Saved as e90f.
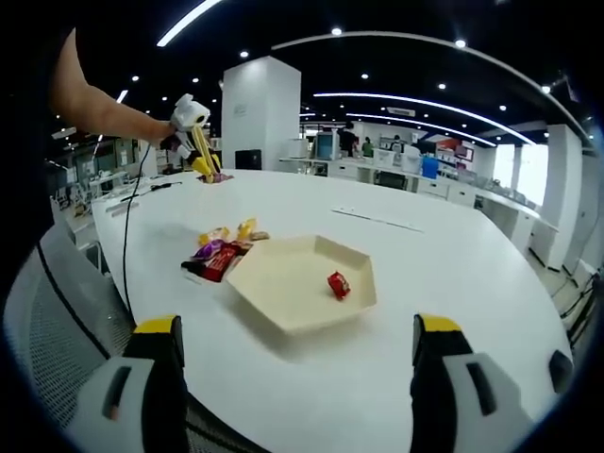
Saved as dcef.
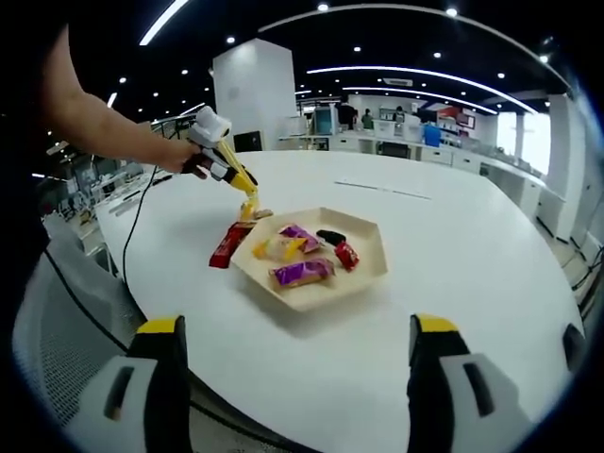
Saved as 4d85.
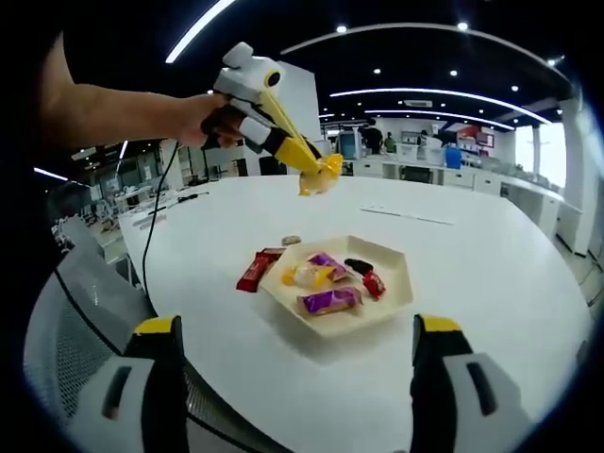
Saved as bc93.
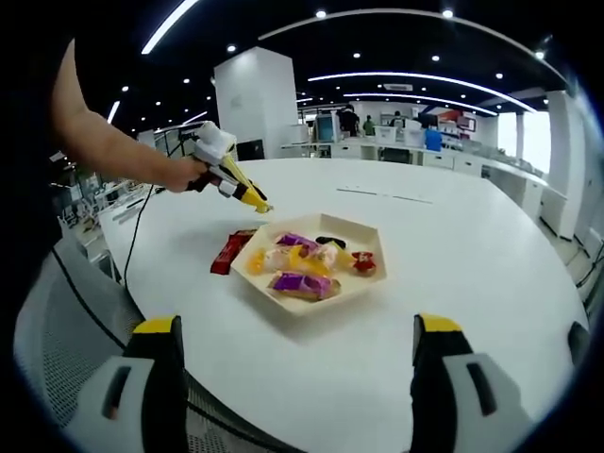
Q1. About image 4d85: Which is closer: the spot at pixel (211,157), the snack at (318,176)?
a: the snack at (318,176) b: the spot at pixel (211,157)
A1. a

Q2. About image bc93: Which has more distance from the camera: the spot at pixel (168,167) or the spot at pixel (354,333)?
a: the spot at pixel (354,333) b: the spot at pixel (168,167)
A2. b

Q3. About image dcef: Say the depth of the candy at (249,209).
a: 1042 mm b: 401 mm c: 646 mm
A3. b

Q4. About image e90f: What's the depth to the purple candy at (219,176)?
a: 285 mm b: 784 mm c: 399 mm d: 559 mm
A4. c

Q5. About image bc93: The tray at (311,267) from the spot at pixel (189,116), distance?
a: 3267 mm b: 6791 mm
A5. b

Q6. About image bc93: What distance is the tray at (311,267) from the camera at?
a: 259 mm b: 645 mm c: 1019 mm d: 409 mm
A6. a

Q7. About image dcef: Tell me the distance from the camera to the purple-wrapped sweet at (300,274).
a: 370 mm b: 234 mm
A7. b

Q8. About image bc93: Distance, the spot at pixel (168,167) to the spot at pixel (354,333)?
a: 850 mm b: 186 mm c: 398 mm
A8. c

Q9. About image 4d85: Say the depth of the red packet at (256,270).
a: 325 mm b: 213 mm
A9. a

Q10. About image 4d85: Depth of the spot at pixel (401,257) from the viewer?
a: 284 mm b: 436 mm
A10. a

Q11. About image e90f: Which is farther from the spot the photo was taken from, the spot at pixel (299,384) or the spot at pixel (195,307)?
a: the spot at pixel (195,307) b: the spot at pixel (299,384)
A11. a

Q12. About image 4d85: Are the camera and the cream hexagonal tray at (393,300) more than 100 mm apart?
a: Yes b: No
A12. a

